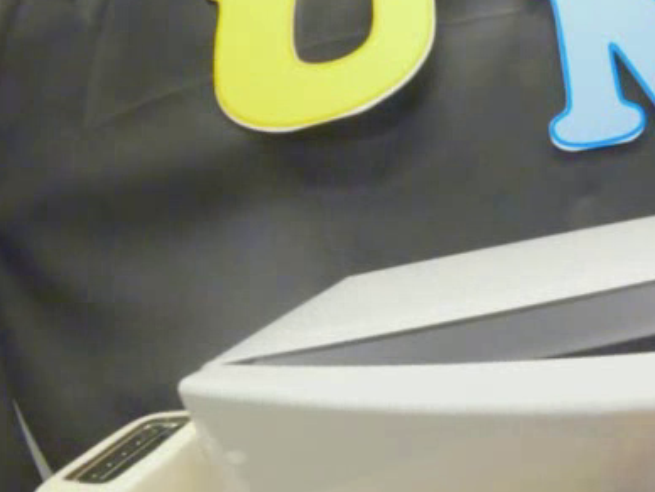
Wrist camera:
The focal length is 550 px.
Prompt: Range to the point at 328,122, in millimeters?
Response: Somewhere near 653 millimeters.

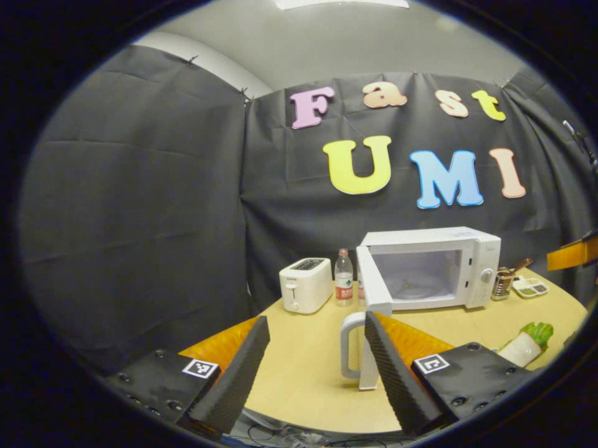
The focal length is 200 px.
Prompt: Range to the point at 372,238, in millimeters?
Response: Somewhere near 629 millimeters.

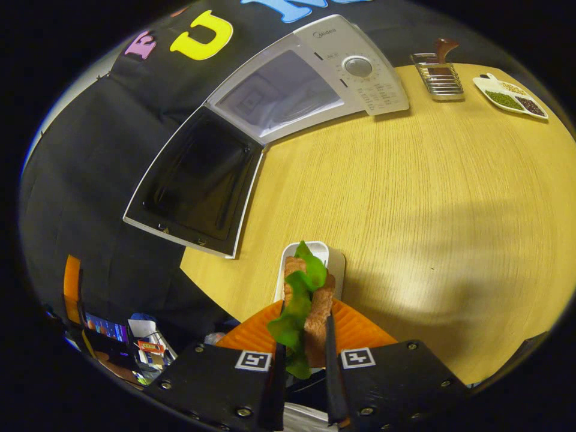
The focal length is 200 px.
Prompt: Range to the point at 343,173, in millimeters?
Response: Somewhere near 281 millimeters.

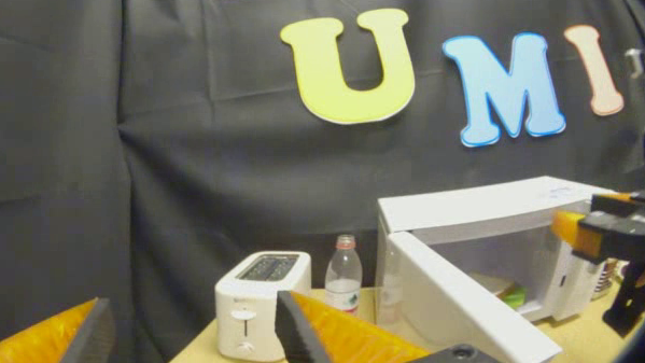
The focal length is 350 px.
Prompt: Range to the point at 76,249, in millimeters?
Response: Somewhere near 632 millimeters.

